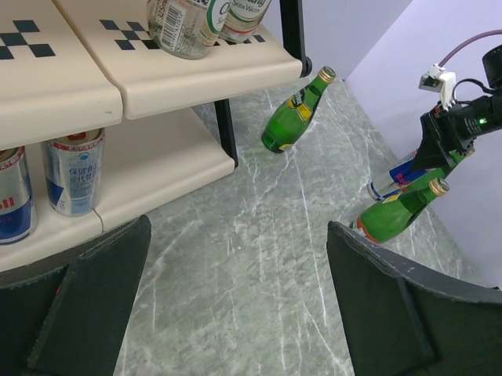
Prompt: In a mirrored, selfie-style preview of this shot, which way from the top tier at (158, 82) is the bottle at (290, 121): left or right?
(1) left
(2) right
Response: 1

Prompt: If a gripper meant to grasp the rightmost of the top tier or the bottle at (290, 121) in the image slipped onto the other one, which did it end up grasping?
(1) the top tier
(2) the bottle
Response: 1

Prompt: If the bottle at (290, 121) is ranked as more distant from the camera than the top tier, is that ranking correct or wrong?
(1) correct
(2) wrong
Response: 1

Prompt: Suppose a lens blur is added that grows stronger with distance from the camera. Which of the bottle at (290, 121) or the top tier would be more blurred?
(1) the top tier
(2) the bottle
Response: 2

